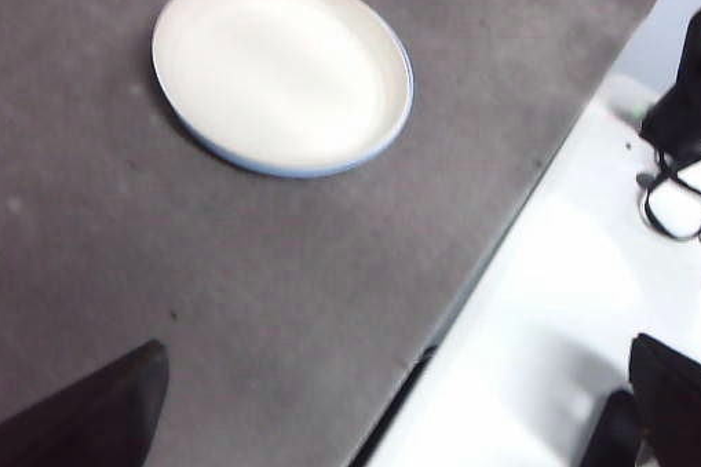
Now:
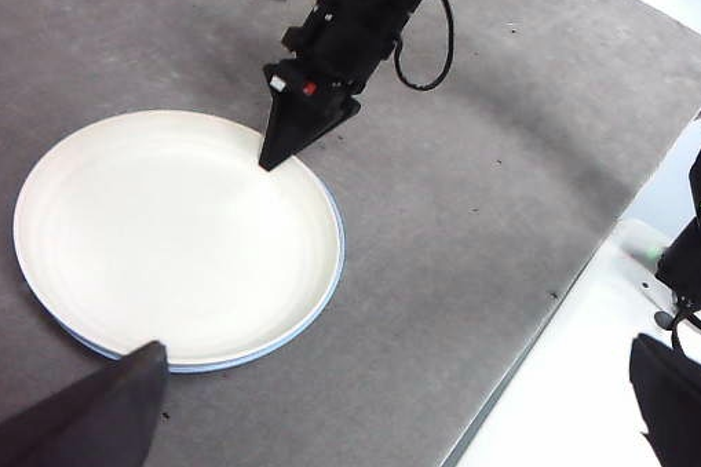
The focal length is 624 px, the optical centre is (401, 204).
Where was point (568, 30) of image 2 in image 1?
out of view
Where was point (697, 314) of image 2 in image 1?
[678, 173]
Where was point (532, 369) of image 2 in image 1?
[517, 240]
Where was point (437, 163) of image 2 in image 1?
[417, 31]
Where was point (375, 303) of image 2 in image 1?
[364, 189]
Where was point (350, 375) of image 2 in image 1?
[345, 262]
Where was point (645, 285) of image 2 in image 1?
[628, 147]
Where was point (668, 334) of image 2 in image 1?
[649, 193]
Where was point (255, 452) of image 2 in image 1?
[264, 340]
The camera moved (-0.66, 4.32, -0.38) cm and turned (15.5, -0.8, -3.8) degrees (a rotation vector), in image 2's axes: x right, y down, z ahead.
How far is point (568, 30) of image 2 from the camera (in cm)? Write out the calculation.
Match in image 1: out of view, so can't triangulate
Depth ≈ 86.6 cm
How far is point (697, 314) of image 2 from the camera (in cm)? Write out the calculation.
Match in image 1: (678, 173)
Lens distortion: small
Corrected for the turn = (678, 173) rotated by (-15.5, 0.8, 3.8) degrees = (692, 364)
Disparity in y = 364 - 314 = 50 px
Pixels from centre = 364 - 204 = 160 px
Depth = (focal length × move down - pixels from centre × move ahead) / disparity = (624 × 4.32 - 160 × (-0.38)) / 50 = (2695.68 - (-60.8)) / 50 = 2756.48 / 50 = 55.1 cm
